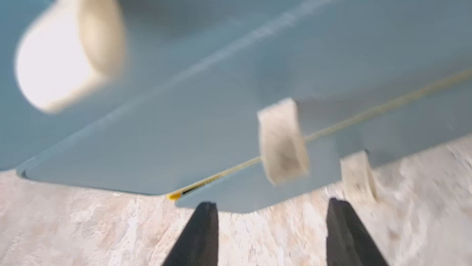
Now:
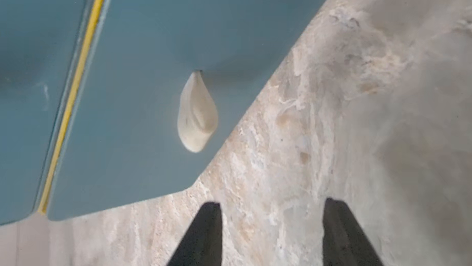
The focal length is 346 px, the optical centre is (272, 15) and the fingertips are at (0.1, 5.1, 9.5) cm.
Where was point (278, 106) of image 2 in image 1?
[375, 188]
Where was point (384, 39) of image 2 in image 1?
out of view
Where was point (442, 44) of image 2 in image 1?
out of view
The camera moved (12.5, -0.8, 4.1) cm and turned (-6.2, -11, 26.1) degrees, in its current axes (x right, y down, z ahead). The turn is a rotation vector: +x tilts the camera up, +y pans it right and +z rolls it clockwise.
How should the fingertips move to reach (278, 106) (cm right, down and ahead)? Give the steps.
In image 1: (375, 188)
Lens distortion: small
Corrected for the turn = (375, 188) rotated by (6.2, 11, -26.1) degrees = (508, 78)
Shift in x = 508 - 278 = 230 px
Pixels from centre = 508 - 272 = 236 px
Depth = (focal length * move right - pixels from centre * move ahead) / shift = (346 * 12.5 - 236 * 4.1) / 230 = (4325 - 967.6) / 230 = 3357.4 / 230 = 14.6 cm
Right of the camera ~ 0.3 cm
Down from the camera ~ 3.6 cm
Offset = (right, down, depth) - fingertips = (0.3, 3.6, 14.6) - (0.1, 5.1, 9.5) = (0.2, -1.5, 5.1) cm
Is that point where the fingertips would close? no
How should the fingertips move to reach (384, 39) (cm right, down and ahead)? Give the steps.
In image 1: out of view, so can't triangulate
Estimated depth ~ 11.1 cm
Right of the camera = (x - centre x) * depth / focal length = (384 - 272) * 11.1 / 346 = 3.6 cm
Down from the camera = (y - centre y) * depth / focal length = (39 - 15) * 11.1 / 346 = 0.8 cm
Offset = (right, down, depth) - fingertips = (3.6, 0.8, 11.1) - (0.1, 5.1, 9.5) = (3.5, -4.3, 1.6) cm
Is that point where the fingertips would close? no
